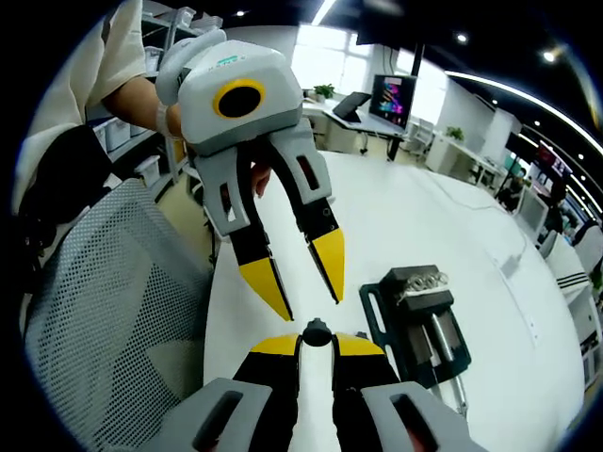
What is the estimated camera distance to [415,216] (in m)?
0.405

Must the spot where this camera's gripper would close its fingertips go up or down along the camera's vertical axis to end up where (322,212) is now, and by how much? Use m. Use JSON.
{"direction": "up", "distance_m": 0.079}

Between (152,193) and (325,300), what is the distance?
181.7cm

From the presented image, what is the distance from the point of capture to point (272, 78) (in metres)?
0.074

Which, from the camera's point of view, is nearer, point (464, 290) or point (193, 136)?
point (193, 136)

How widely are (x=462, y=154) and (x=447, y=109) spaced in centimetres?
152.9

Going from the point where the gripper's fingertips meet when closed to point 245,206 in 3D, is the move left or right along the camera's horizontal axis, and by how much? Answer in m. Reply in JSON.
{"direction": "left", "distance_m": 0.046}

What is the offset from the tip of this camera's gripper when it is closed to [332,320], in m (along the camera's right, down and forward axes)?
(0.019, 0.030, 0.086)

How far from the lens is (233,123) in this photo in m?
0.092

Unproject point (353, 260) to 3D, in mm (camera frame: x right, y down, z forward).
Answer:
(61, 30, 282)

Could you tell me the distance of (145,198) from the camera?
0.148m

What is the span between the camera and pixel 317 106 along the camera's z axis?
182.1cm

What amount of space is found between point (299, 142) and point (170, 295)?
7.72 inches

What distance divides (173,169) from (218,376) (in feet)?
6.930

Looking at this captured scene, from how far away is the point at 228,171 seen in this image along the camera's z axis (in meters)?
0.118

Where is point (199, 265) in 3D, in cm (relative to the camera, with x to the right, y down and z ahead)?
(-13.9, 3.2, 21.9)

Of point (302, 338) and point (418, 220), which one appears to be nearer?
point (302, 338)

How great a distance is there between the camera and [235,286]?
224mm

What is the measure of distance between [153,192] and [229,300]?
175.3 cm

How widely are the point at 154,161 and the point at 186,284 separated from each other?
1822mm

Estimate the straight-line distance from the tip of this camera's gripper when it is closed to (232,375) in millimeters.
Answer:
109

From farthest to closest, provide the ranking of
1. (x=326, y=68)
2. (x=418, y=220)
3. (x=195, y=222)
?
(x=326, y=68) > (x=195, y=222) > (x=418, y=220)

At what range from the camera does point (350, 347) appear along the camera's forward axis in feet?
0.292

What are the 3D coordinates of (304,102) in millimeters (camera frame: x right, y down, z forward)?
(-84, -1753, 2117)

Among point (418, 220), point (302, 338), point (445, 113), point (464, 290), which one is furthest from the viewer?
point (445, 113)

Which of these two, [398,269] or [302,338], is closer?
[302,338]

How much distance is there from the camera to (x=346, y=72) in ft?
10.052
